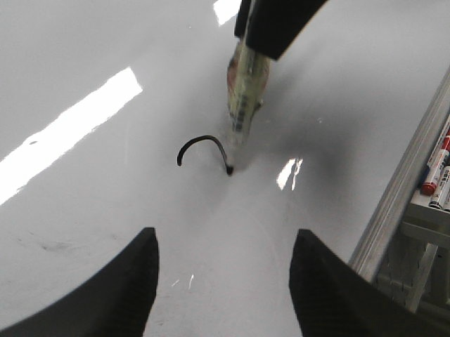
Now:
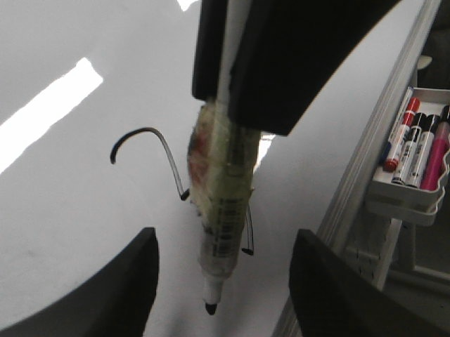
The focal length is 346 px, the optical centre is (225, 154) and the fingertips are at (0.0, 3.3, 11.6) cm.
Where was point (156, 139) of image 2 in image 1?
[215, 146]
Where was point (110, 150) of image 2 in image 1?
[177, 154]
